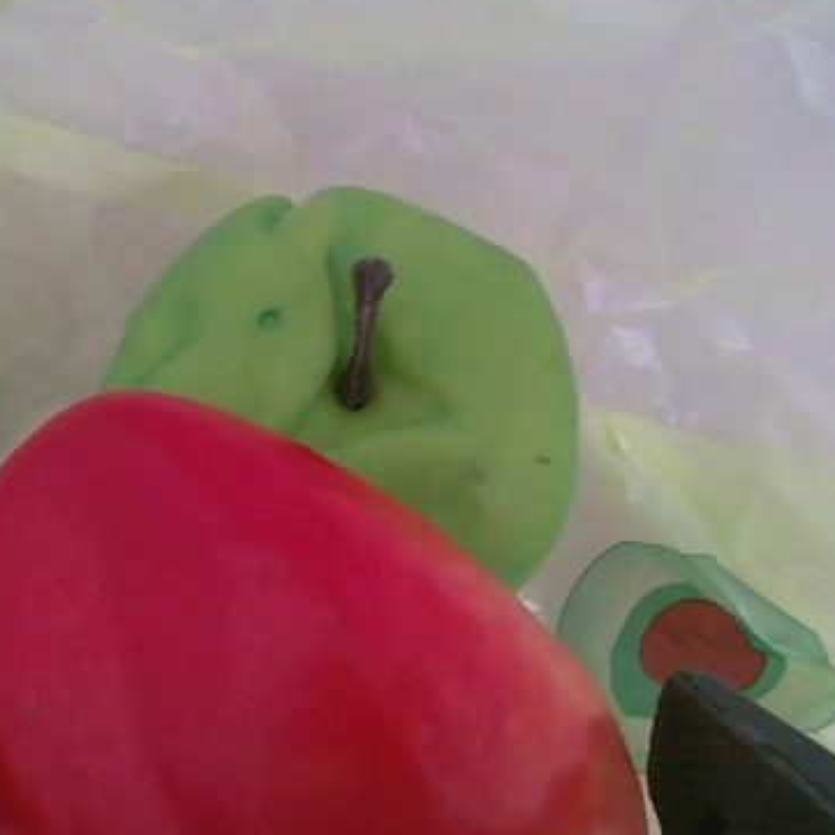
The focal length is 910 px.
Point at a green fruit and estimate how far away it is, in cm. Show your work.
Pixel: (246, 329)
Opposite edges: (181, 257), (575, 449)
Size in the image = √((575 − 181)² + (449 − 257)²) = 438 px
True size ≈ 6.1 cm
Depth = focal length × true size / size in the image = 910 × 6.1 / 438 = 12.7 cm
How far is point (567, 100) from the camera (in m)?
0.205
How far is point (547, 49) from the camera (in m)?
0.207
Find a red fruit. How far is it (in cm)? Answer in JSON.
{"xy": [271, 734], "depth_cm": 7.0}
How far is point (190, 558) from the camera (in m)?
0.079
